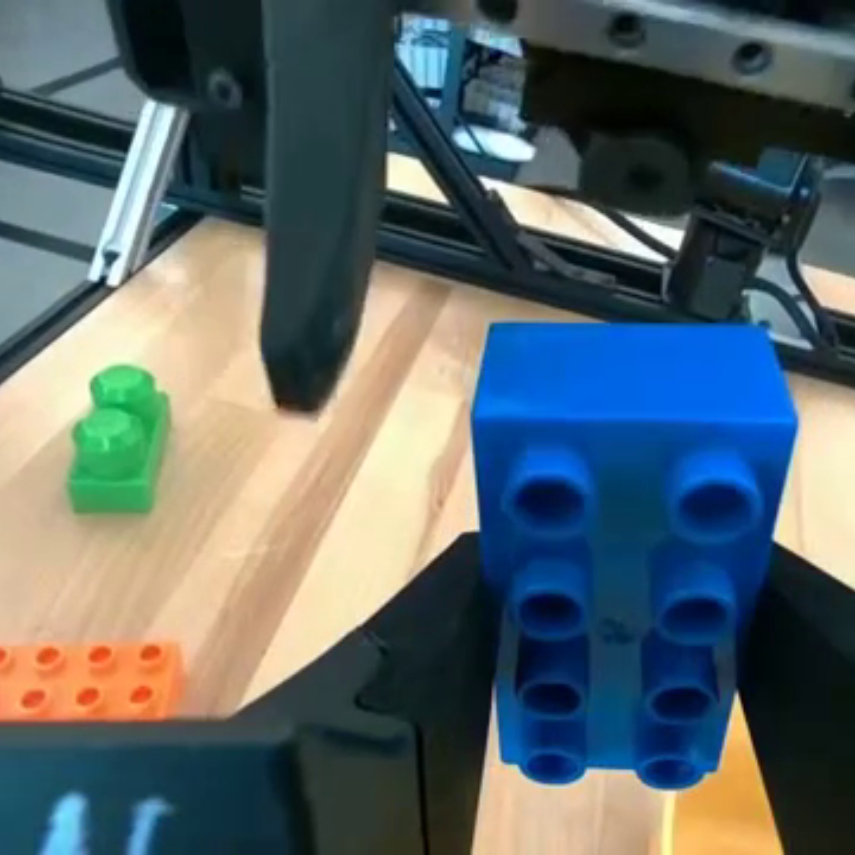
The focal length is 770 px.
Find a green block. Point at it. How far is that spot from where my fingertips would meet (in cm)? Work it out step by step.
Where the fingertips would meet: at (604, 562), depth ≈ 10.9 cm
Green block: at (124, 428), depth ≈ 31.5 cm
Forward = object depth − fingertip depth = 31.5 − 10.9 = 20.6 cm
Right of the fingertips ≈ -17.8 cm
Down from the fingertips ≈ -2.0 cm
Distance = √(forward² + right² + down²) = √(20.6² + (-17.8)² + (-2.0)²) = 27.3 cm
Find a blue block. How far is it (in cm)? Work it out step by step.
Location: (635, 416)
Opposite edges: (483, 553), (768, 557)
Span in pixels = √((768 − 483)² + (557 − 553)²) = 285 px
Physical span ≈ 3.2 cm
Depth = focal length × physical span ÷ span in pixels = 770 × 3.2 ÷ 285 = 8.6 cm
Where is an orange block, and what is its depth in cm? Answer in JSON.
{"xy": [39, 680], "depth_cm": 24.7}
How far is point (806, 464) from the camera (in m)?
0.451
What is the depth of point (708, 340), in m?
0.089
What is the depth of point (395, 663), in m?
0.066
